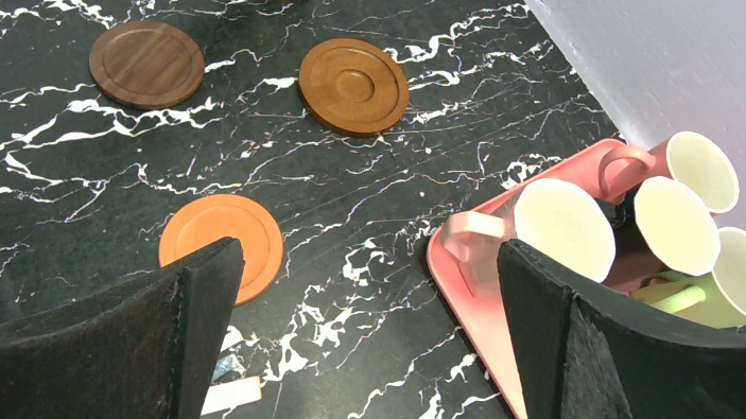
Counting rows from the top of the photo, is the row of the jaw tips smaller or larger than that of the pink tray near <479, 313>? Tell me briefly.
The row number is smaller for the jaw tips.
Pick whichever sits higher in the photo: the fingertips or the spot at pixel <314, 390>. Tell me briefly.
The fingertips are higher in the photo.
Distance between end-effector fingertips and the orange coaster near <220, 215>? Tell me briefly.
roughly 9.7 in
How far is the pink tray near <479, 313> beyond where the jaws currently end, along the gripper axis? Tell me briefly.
Around 3.7 in forward.
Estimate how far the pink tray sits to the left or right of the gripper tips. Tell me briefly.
About 3.4 in right, I think.
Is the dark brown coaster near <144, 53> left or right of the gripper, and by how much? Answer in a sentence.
That's 7.9 in left.
